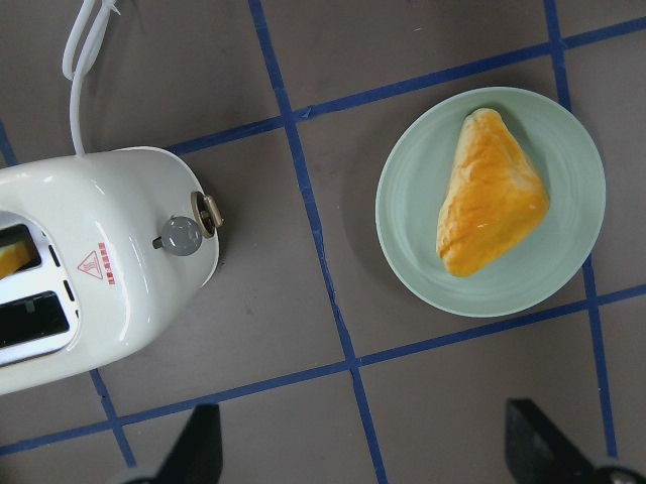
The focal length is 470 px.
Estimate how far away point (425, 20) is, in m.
0.388
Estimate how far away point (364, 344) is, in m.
0.451
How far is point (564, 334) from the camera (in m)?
0.453
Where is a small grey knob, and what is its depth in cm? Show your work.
Pixel: (180, 237)
Opposite edges: (162, 229), (201, 242)
Apparent size = sqrt((201 - 162)^2 + (242 - 229)^2) = 41 px
True size: about 2.4 cm
Distance = focal length * true size / apparent size = 470 * 2.4 / 41 = 27.5 cm
